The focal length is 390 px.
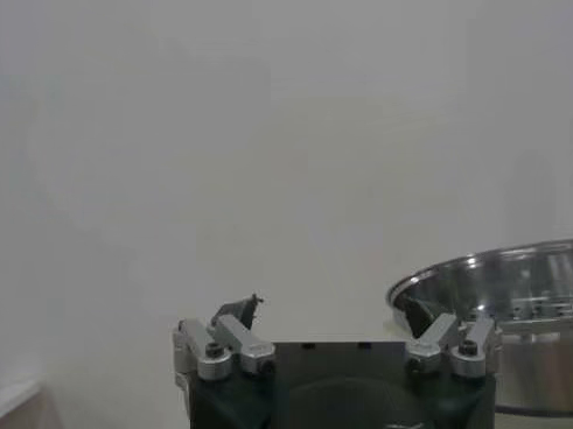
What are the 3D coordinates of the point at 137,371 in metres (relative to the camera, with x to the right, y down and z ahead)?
(-0.263, 0.278, 0.691)

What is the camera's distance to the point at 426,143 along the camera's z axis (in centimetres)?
66.3

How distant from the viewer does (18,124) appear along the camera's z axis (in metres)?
0.652

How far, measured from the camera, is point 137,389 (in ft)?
2.276

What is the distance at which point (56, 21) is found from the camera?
637 millimetres

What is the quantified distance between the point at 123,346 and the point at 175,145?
36.4 centimetres

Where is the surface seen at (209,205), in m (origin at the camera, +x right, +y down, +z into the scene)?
(-0.131, -0.015, 0.669)

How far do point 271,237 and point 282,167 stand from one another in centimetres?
12.3

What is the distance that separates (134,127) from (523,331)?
62.0 cm

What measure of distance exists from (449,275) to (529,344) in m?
0.236

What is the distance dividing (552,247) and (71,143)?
736 millimetres

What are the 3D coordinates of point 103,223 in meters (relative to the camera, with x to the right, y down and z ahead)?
(-0.310, 0.015, 0.670)

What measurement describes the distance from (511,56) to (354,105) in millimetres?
297

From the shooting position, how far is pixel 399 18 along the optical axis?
25.32 inches

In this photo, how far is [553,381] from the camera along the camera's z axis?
0.255m

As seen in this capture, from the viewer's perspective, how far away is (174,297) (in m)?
0.682

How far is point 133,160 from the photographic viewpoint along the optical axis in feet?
2.167

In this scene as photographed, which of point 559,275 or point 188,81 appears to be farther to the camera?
point 188,81

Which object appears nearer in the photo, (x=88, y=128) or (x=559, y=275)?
(x=559, y=275)

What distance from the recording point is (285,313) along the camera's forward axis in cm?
68.7
